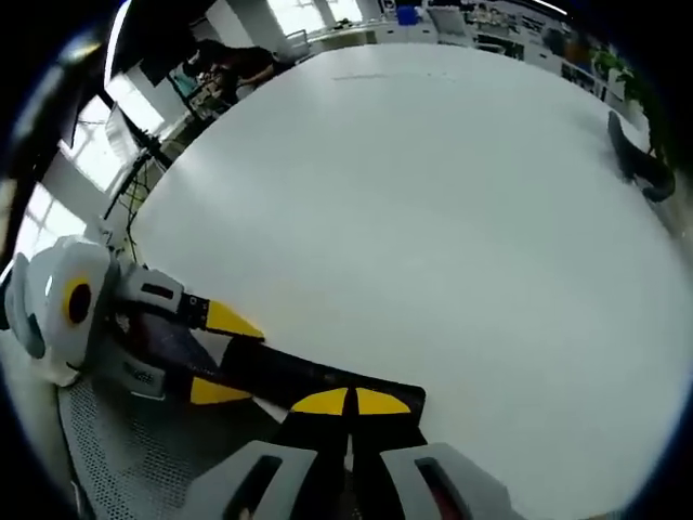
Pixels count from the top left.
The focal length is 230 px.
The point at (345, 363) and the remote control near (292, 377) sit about 39 mm from each other.
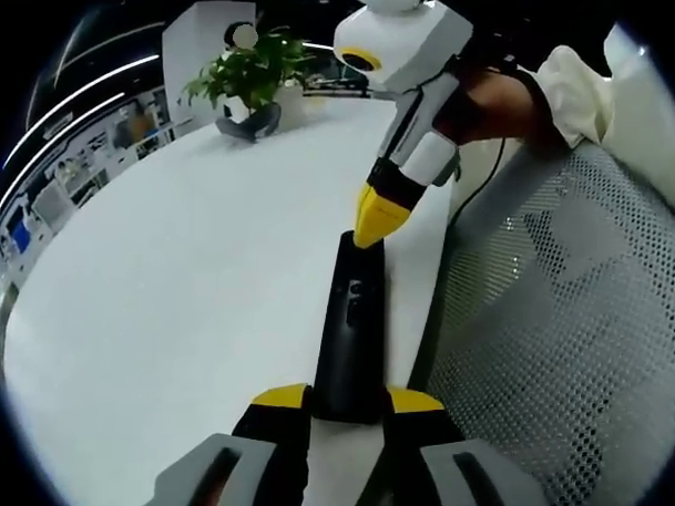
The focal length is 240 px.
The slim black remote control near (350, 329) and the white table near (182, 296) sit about 156 mm from each other.
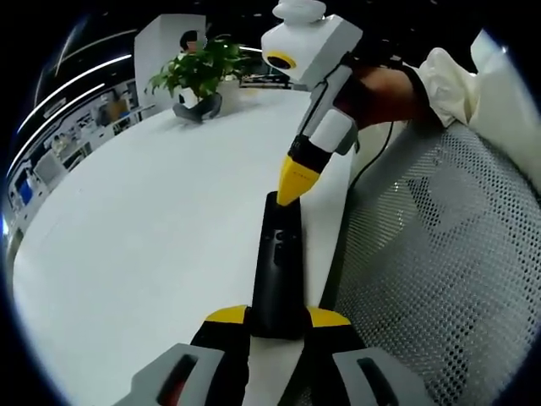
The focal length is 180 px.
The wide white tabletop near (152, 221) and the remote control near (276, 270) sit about 173 mm from each other.
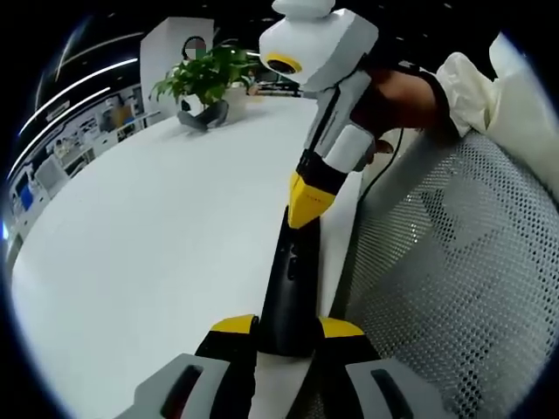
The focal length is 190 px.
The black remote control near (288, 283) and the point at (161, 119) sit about 3130 mm from each other.
